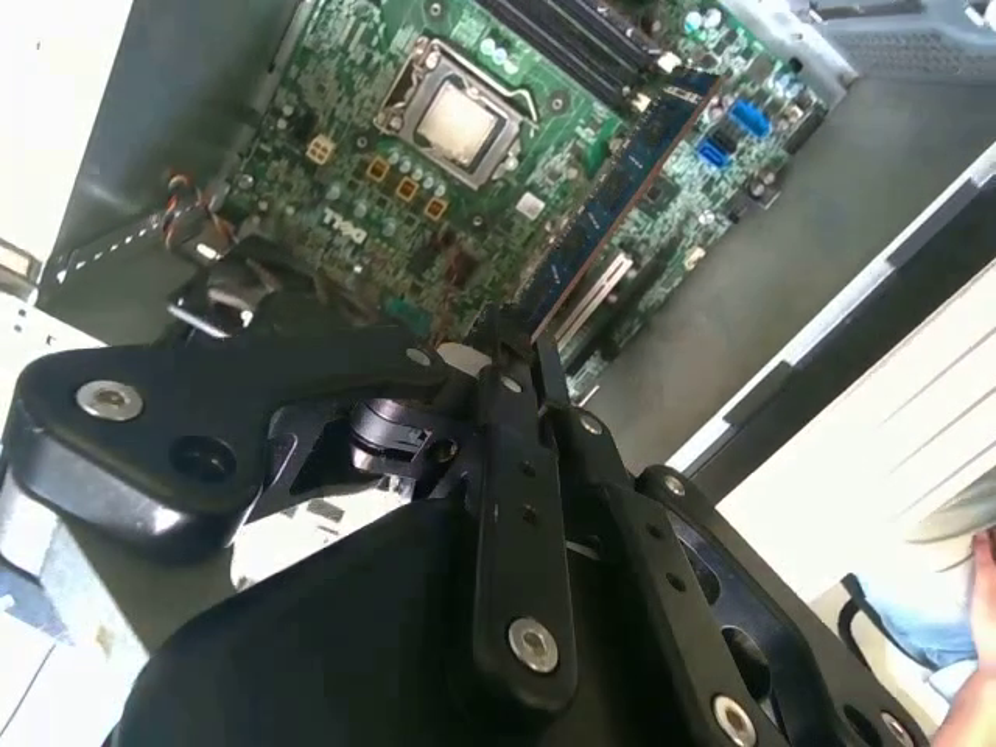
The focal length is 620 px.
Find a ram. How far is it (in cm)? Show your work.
Pixel: (631, 178)
Opposite edges: (527, 321), (701, 72)
Apparent size = √((701 − 527)² + (321 − 72)²) = 304 px
Actual size ≈ 6.9 cm
Depth = focal length × actual size / apparent size = 620 × 6.9 / 304 = 14.1 cm
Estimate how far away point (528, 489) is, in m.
0.087
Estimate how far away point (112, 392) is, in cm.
7.0
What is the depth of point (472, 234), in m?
0.357
